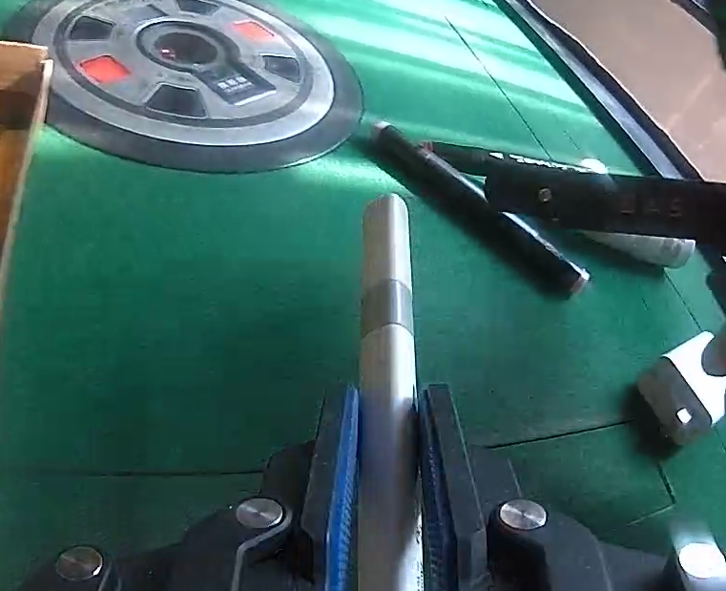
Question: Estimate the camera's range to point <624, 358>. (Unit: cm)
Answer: That's 29.2 cm.

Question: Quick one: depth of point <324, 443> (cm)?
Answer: Maybe 10.0 cm.

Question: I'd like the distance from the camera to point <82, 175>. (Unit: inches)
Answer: 9.1 in or so.

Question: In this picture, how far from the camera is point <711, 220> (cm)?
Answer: 16.4 cm from the camera.

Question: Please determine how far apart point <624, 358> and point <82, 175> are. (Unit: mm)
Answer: Approximately 283 mm.

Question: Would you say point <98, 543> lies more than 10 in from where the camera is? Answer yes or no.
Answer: No.

